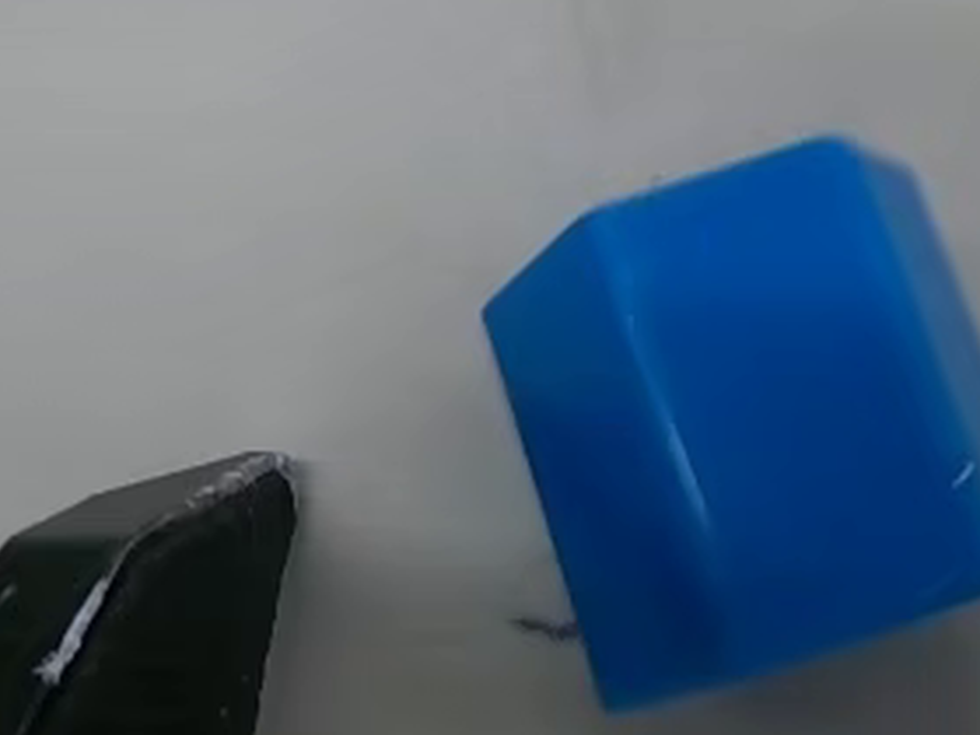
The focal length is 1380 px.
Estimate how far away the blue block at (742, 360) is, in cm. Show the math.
Real size ≈ 3.0 cm
Edges: (683, 181), (839, 649)
Size in the image = sqrt((839 - 683)^2 + (649 - 181)^2) = 493 px
Distance = focal length * real size / size in the image = 1380 * 3.0 / 493 = 8.4 cm
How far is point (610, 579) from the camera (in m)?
0.09
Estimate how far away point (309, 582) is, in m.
0.10
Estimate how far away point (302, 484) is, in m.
0.10
